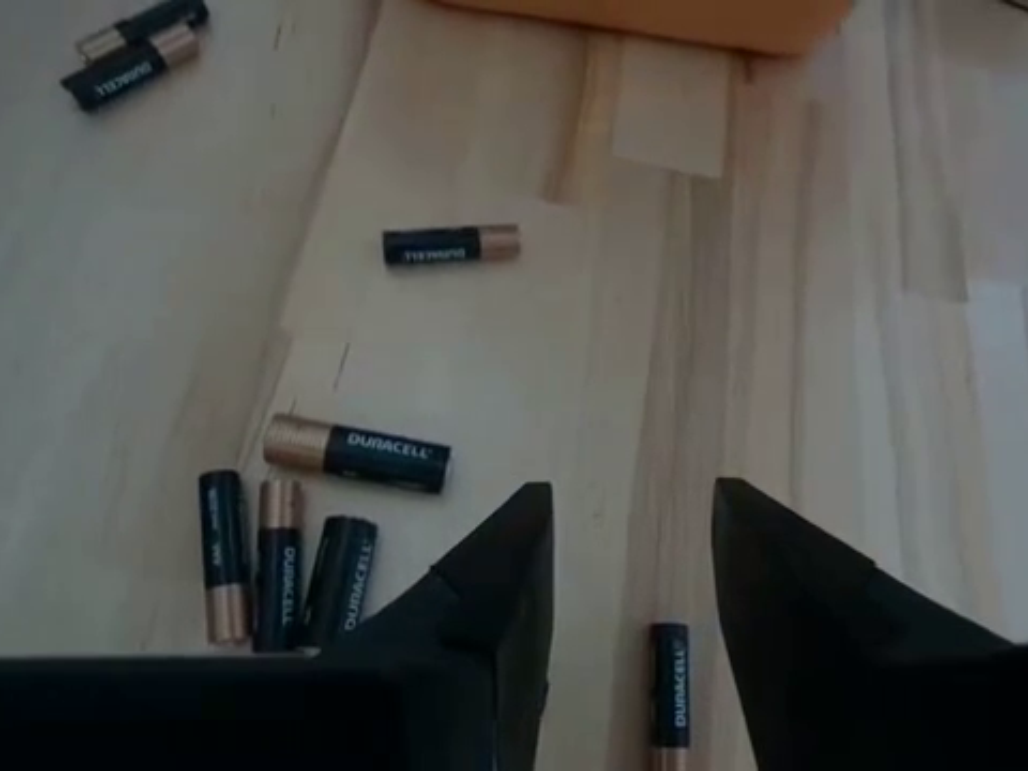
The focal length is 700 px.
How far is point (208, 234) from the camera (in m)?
0.213
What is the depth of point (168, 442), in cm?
18.8
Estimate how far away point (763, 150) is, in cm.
26.3
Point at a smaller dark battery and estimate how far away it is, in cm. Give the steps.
Position in the image: (341, 570)
Endpoints: (311, 578), (367, 591)
Size in pixels = sqrt((367 - 311)**2 + (591 - 578)**2) = 57 px
Real size ~ 1.4 cm
Distance = focal length * real size / size in pixels = 700 * 1.4 / 57 = 17.2 cm
